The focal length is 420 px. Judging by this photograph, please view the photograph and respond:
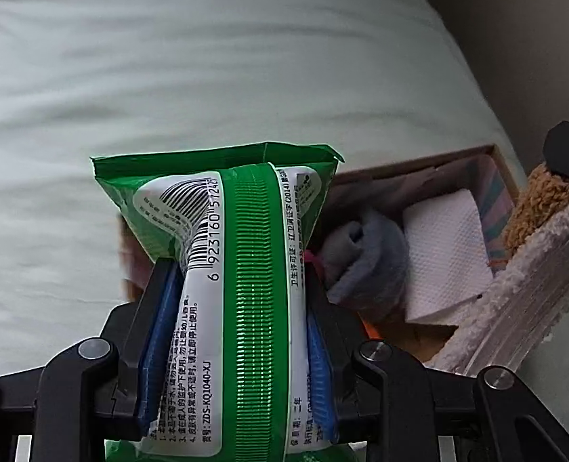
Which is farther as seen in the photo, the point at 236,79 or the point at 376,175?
the point at 236,79

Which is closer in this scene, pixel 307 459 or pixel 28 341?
pixel 307 459

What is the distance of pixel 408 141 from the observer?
0.490 metres

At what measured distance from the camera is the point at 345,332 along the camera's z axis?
0.094 m

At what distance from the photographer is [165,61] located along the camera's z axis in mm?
451

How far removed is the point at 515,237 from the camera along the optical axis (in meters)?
0.151

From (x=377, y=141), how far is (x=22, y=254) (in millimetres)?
410

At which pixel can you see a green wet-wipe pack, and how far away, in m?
(228, 295), 0.099 m

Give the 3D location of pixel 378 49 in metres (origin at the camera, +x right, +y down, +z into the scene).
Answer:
(0.136, -0.245, 0.527)

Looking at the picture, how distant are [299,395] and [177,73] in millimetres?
441

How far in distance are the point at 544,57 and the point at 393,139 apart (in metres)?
0.316

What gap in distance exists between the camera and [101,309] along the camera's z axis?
35.7 centimetres

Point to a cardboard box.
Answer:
(433, 162)

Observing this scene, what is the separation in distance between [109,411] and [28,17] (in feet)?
1.834

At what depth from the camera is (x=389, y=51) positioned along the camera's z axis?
531 mm

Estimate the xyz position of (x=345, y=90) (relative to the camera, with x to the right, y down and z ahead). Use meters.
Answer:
(0.079, -0.172, 0.493)

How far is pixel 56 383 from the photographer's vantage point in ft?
0.221

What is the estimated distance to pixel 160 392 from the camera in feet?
0.272

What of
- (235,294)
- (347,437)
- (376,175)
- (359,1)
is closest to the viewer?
(347,437)
